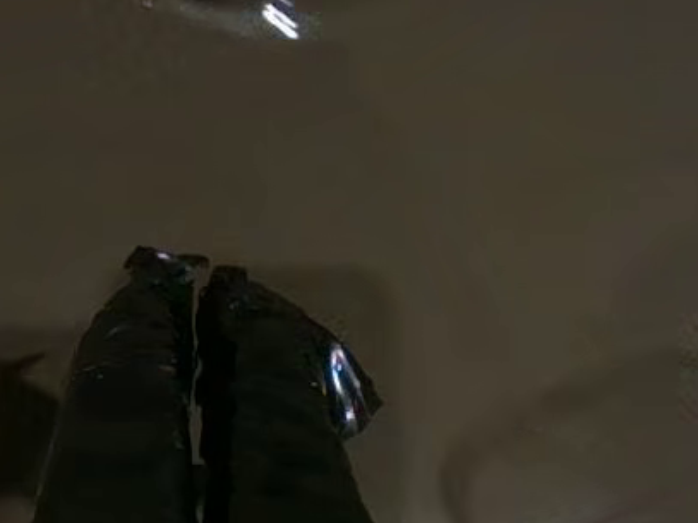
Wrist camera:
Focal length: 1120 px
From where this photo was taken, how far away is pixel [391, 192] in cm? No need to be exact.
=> 23
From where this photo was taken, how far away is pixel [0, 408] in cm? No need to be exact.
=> 19
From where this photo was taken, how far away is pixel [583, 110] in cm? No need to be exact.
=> 26
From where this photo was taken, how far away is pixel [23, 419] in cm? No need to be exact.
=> 19
